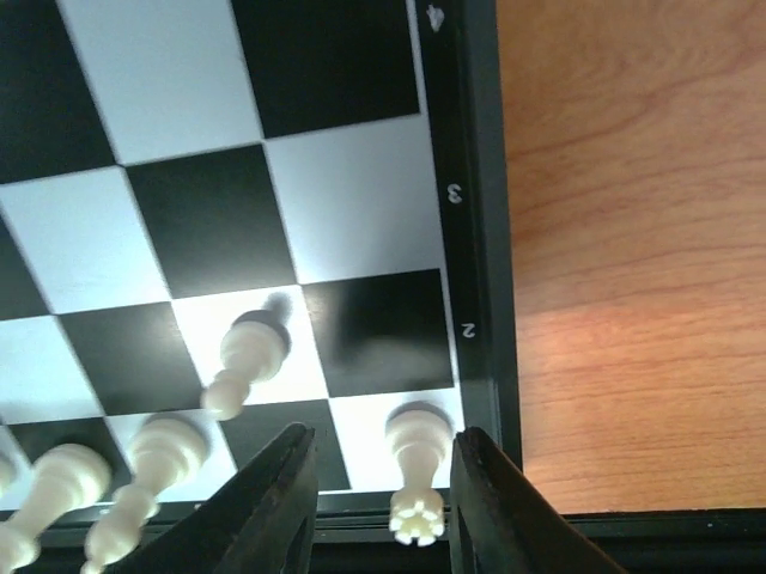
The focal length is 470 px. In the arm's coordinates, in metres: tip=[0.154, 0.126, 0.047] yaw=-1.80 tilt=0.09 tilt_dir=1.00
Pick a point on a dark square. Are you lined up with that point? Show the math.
Dark square: at (328, 60)
Where the gripper would land: (396, 388)
Offset right in the image: about -0.013 m
Offset up in the image: about 0.073 m
Image right, in the arm's axes = (cos(yaw), sin(yaw)) = (cos(-1.80), sin(-1.80)) = (-0.227, -0.974)
Image up, in the arm's axes = (-sin(yaw), cos(yaw)) = (0.974, -0.227)
Move = offset right * image right + offset up * image up = -0.013 * (-0.227, -0.974) + 0.073 * (0.974, -0.227) = (0.074, -0.004) m
Target = tip + move = (0.154, 0.126) + (0.074, -0.004) = (0.228, 0.122) m
Length of the move = sqrt(0.074^2 + (-0.004)^2) = 0.074 m
Lined up (within 0.02 m)? 0.074 >= 0.02, so no
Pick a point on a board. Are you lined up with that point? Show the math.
Board: at (213, 162)
Where the gripper would land: (396, 388)
Offset right in the image: about -0.037 m
Offset up in the image: about 0.055 m
Image right, in the arm's axes = (cos(yaw), sin(yaw)) = (cos(-1.80), sin(-1.80)) = (-0.227, -0.974)
Image up, in the arm's axes = (-sin(yaw), cos(yaw)) = (0.974, -0.227)
Move = offset right * image right + offset up * image up = -0.037 * (-0.227, -0.974) + 0.055 * (0.974, -0.227) = (0.062, 0.024) m
Target = tip + move = (0.154, 0.126) + (0.062, 0.024) = (0.216, 0.150) m
Length of the move = sqrt(0.062^2 + 0.024^2) = 0.066 m
Lined up (within 0.02 m)? 0.066 >= 0.02, so no
